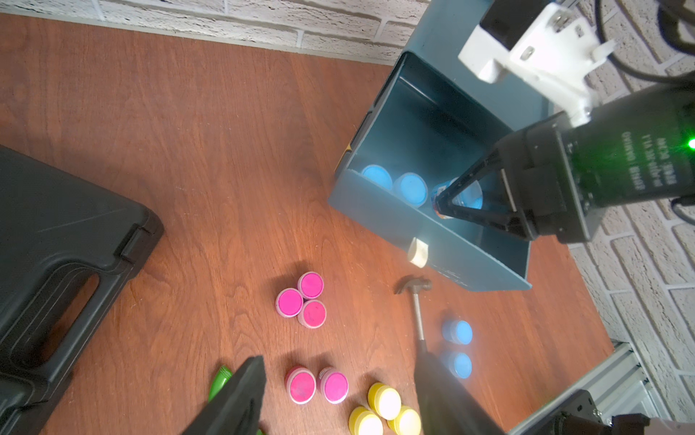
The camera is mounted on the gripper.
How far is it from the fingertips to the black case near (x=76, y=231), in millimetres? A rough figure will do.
291 millimeters
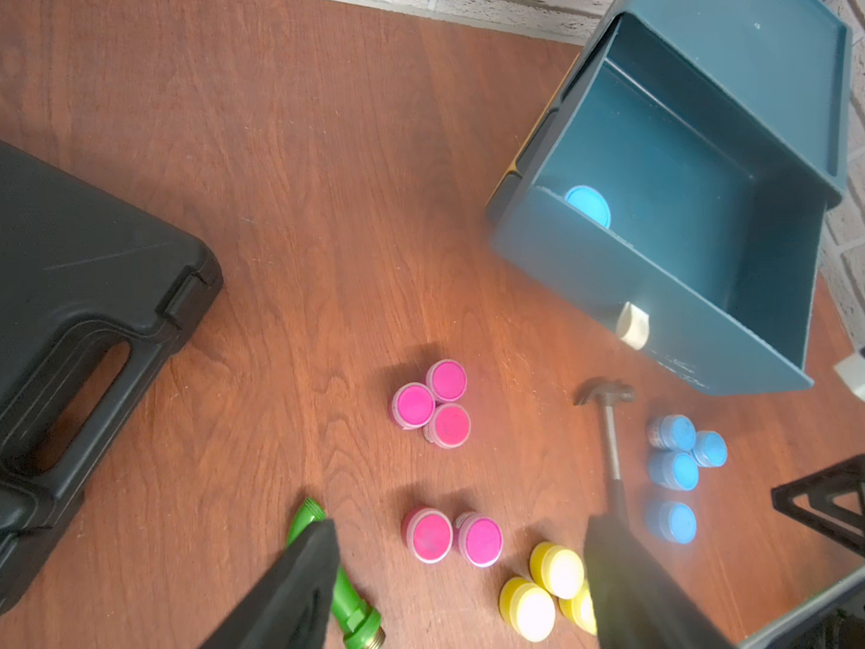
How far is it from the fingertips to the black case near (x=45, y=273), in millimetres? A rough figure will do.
297 millimeters
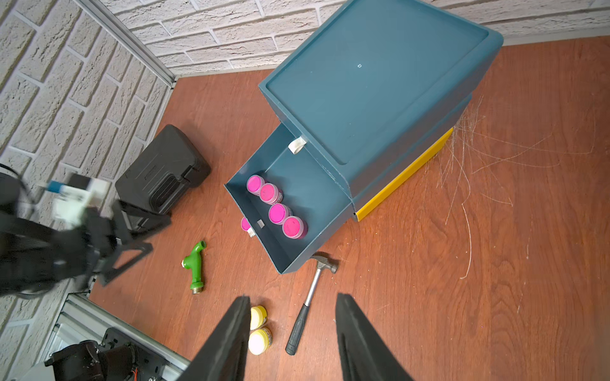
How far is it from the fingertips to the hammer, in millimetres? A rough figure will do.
314 millimeters
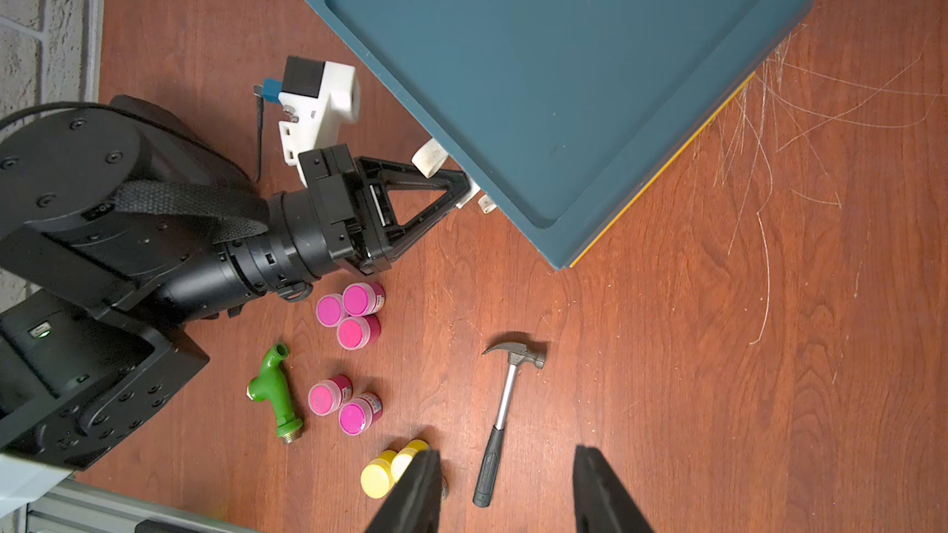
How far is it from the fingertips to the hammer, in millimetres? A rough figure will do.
281 millimeters
